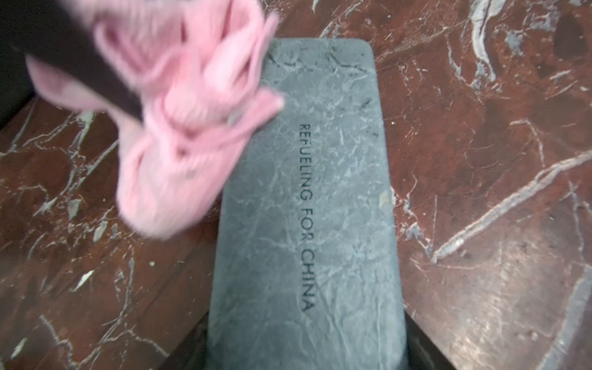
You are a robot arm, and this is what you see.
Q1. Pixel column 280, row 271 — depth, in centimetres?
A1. I'd say 7.8 centimetres.

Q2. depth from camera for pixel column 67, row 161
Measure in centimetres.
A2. The depth is 18.4 centimetres.

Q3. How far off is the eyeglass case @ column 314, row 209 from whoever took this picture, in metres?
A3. That's 0.083 metres.

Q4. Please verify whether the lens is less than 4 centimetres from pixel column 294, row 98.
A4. No.

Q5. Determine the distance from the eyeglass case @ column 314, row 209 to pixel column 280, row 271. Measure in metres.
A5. roughly 0.022 metres

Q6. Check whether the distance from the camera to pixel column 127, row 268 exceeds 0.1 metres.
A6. Yes.

